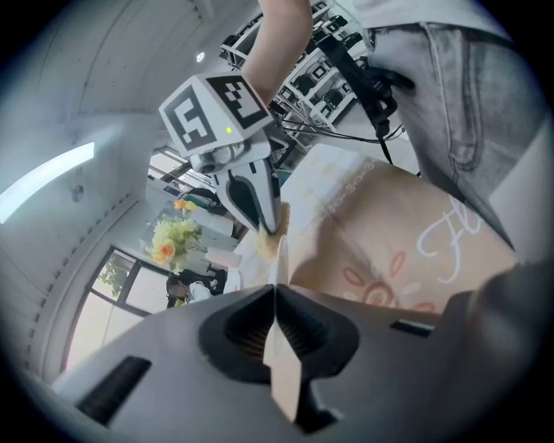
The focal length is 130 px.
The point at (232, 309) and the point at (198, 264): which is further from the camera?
I'd go with the point at (198, 264).

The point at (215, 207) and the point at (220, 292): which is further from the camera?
I'd go with the point at (215, 207).

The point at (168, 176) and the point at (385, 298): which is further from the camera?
I'd go with the point at (168, 176).

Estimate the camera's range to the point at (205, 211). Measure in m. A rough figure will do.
Roughly 2.7 meters from the viewpoint.

